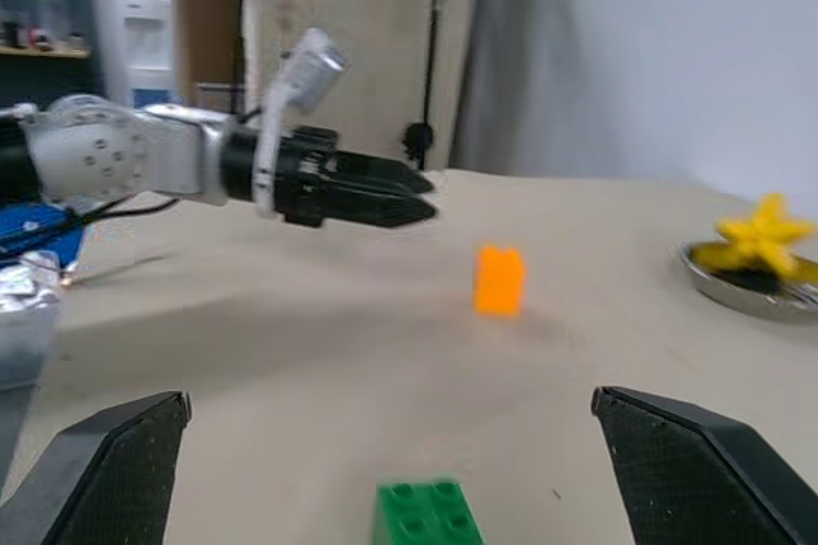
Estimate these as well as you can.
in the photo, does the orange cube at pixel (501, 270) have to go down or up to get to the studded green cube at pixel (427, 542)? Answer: Down.
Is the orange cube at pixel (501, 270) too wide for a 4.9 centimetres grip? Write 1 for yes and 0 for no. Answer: 0
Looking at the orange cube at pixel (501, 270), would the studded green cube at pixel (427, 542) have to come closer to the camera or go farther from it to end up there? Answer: Farther.
